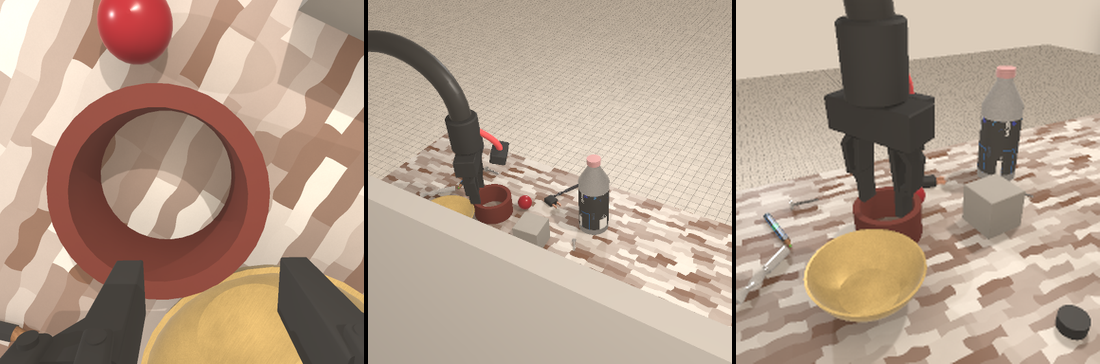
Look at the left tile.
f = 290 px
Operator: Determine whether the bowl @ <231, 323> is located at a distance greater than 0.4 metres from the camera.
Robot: no
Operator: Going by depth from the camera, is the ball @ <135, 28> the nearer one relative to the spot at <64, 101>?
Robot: yes
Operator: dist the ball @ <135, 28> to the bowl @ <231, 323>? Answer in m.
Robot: around 0.173 metres
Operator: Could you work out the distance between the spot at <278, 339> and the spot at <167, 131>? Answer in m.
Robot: around 0.147 metres
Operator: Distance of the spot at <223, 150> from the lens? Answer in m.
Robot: around 0.167 metres
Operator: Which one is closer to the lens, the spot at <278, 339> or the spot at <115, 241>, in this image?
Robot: the spot at <115, 241>
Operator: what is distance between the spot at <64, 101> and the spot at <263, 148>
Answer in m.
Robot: around 0.114 metres
